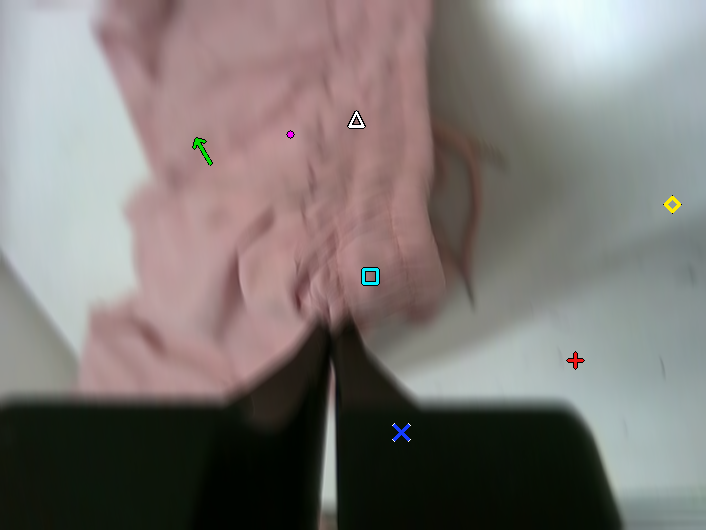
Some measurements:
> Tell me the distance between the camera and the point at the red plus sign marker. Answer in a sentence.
From the viewpoint of this photo, the point at the red plus sign marker is 254 mm away.
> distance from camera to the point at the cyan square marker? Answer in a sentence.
By my estimate, the point at the cyan square marker is 135 mm from the camera.
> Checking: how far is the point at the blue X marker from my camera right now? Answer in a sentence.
Relative to the camera, the point at the blue X marker sits at a depth of 32 mm.
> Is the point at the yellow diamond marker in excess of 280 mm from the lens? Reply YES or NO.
NO
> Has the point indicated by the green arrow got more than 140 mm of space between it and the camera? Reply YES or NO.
YES
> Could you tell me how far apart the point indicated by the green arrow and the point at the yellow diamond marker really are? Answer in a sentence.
The distance of the point indicated by the green arrow from the point at the yellow diamond marker is about 279 mm.
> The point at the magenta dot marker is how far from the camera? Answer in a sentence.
The range from the camera to the point at the magenta dot marker is 254 mm.
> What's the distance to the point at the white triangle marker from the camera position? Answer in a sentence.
The point at the white triangle marker appears at a camera distance of 229 mm.
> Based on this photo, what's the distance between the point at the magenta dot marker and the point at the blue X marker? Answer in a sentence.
Measured point to point, the point at the magenta dot marker and the point at the blue X marker are 243 mm apart.
